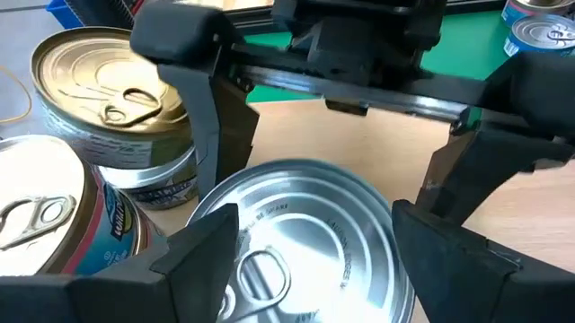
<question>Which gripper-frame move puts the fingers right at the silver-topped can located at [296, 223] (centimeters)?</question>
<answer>Left 0.7 centimeters, down 1.3 centimeters, forward 1.4 centimeters.</answer>
